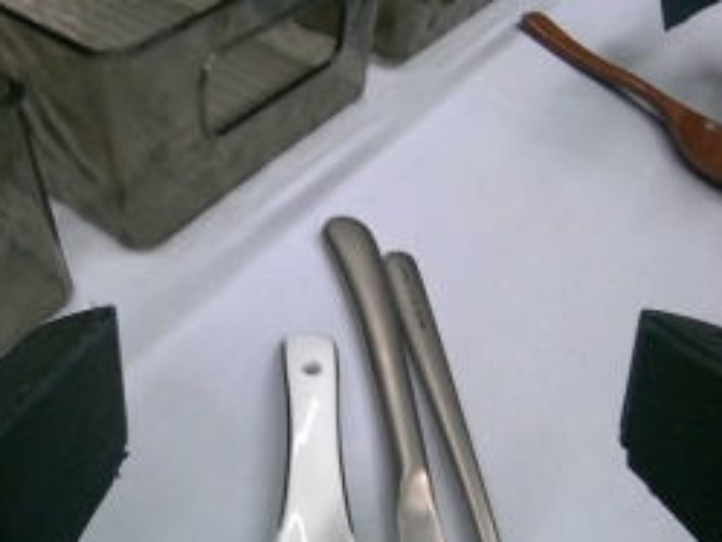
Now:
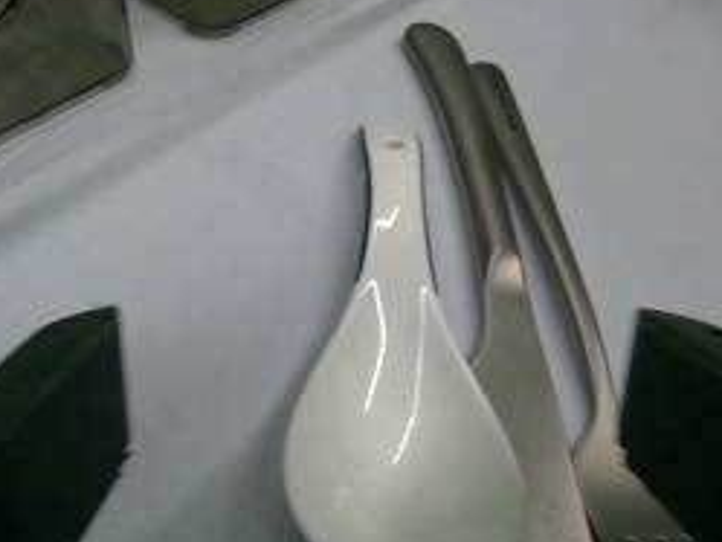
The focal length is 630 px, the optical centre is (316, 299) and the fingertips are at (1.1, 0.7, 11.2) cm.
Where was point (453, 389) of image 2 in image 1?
out of view
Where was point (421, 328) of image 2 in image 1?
out of view
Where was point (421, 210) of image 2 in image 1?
[337, 438]
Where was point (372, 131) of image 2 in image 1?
[292, 354]
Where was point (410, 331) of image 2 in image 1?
out of view
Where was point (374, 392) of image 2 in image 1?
out of view
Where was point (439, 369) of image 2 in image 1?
out of view
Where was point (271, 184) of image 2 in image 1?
[203, 410]
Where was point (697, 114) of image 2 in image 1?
[588, 280]
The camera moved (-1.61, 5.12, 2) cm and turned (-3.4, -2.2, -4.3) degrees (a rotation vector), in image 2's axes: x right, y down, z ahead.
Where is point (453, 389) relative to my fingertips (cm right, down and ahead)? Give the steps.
Same point in image 1: out of view, so can't triangulate
Depth ≈ 12.6 cm
Right of the camera = (x - centre x) × depth / focal length = (453 - 316) × 12.6 / 630 = 2.7 cm
Down from the camera = (y - centre y) × depth / focal length = (389 - 299) × 12.6 / 630 = 1.8 cm
Offset = (right, down, depth) - fingertips = (2.7, 1.8, 12.6) - (1.1, 0.7, 11.2) = (1.6, 1.1, 1.4) cm
Between the fingers? maybe
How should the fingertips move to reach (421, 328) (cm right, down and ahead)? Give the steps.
Same point in image 1: out of view, so can't triangulate
Depth ≈ 13.5 cm
Right of the camera = (x - centre x) × depth / focal length = (421 - 316) × 13.5 / 630 = 2.2 cm
Down from the camera = (y - centre y) × depth / focal length = (328 - 299) × 13.5 / 630 = 0.6 cm
Offset = (right, down, depth) - fingertips = (2.2, 0.6, 13.5) - (1.1, 0.7, 11.2) = (1.1, -0.1, 2.3) cm
Between the fingers? no
